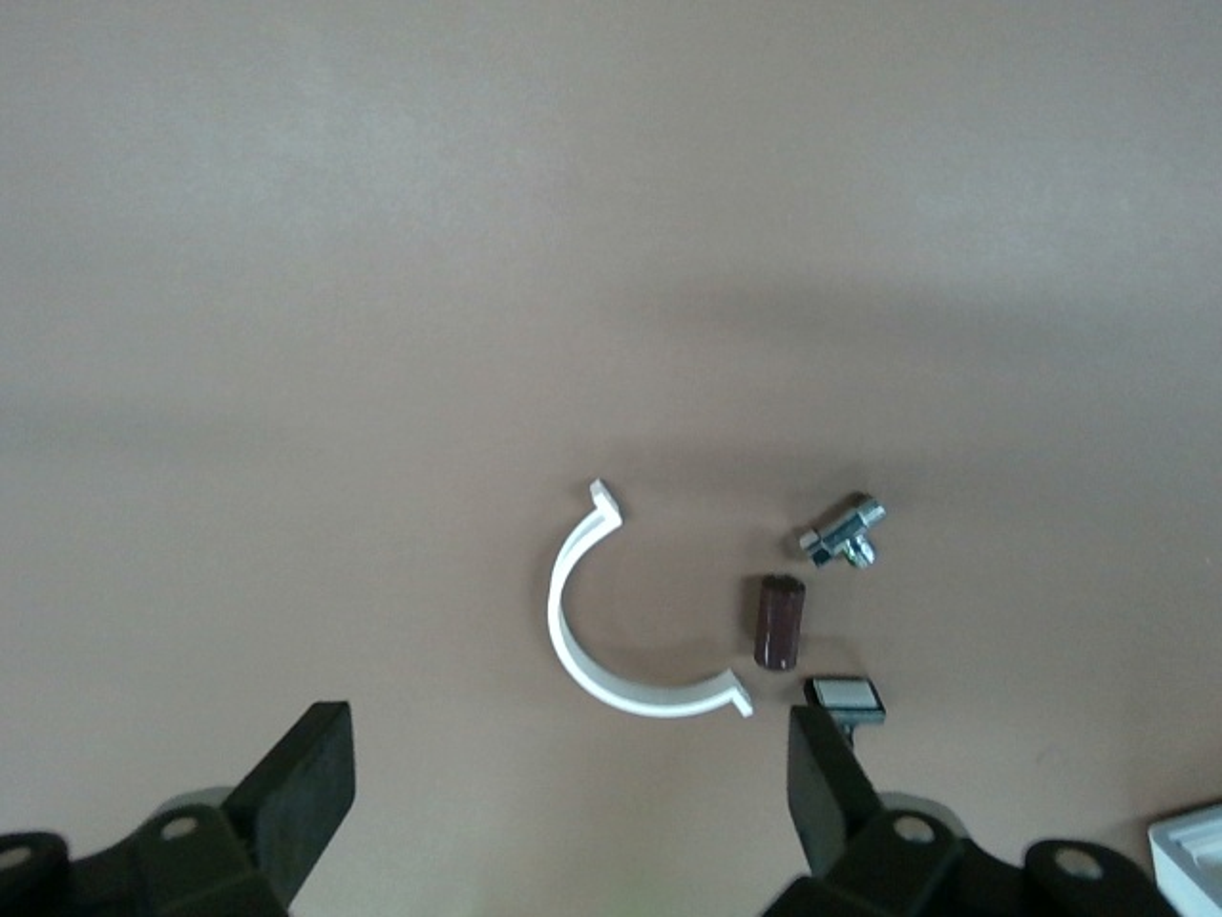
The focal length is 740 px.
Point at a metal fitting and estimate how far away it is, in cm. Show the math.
Position in the image: (846, 535)
Endpoints: (816, 564), (884, 515)
Size in the image = √((884 − 816)² + (564 − 515)²) = 84 px
True size ≈ 5.5 cm
Depth = focal length × true size / size in the image = 740 × 5.5 / 84 = 48.5 cm
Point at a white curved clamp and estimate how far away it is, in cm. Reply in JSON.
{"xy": [722, 688], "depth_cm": 52.3}
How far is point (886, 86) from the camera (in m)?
0.423
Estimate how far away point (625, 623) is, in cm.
52.5
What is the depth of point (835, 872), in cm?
9.3
